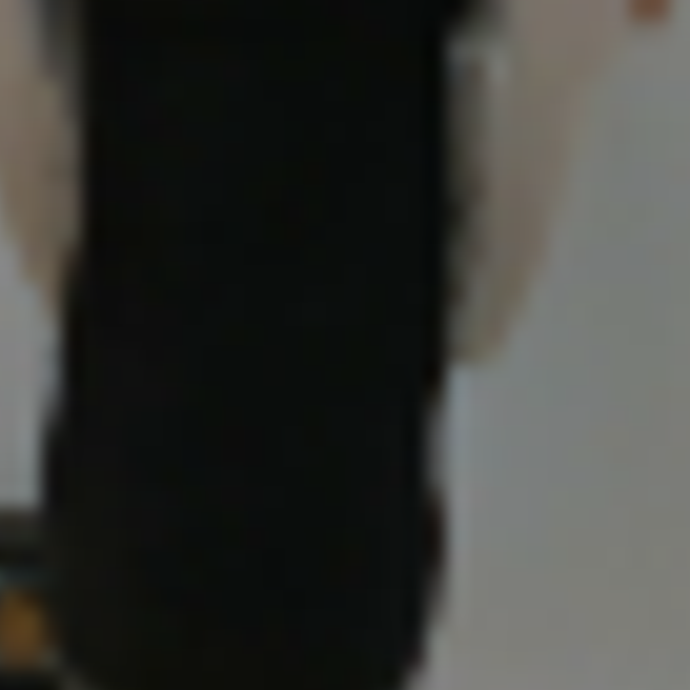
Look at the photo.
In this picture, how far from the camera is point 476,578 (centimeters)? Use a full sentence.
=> From the viewpoint of this photo, point 476,578 is 25 centimeters away.
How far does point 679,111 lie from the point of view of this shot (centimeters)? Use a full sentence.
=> The z-distance from the camera to point 679,111 is 25 centimeters.
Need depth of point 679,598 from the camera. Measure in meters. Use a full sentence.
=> In this image, the depth of point 679,598 is roughly 0.25 meters.
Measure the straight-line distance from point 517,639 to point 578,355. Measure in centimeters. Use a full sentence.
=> In the real scene, point 517,639 and point 578,355 are separated by 3 centimeters, point to point.
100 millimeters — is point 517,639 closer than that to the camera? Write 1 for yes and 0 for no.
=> 0
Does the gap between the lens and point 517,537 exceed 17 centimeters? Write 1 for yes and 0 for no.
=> 1
